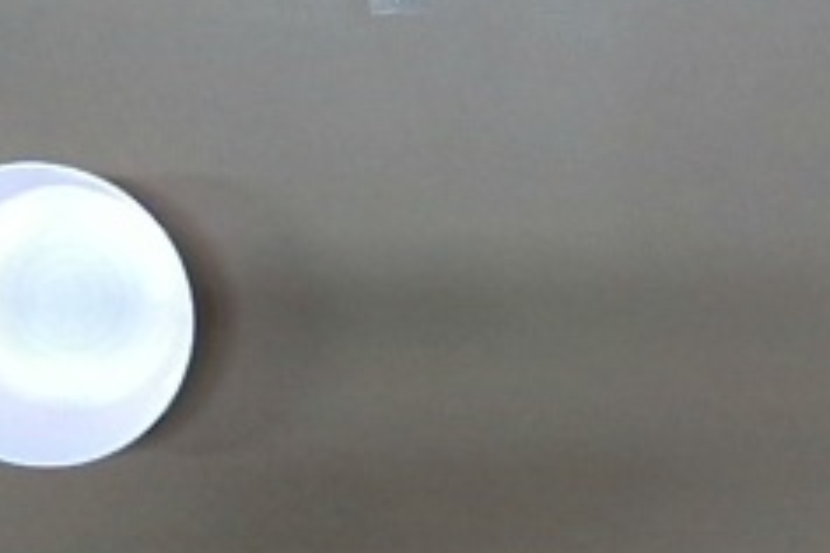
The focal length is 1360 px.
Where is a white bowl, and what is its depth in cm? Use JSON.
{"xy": [40, 316], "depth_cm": 57.0}
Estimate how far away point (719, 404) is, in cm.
57.9
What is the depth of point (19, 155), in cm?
56.2
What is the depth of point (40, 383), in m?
0.57
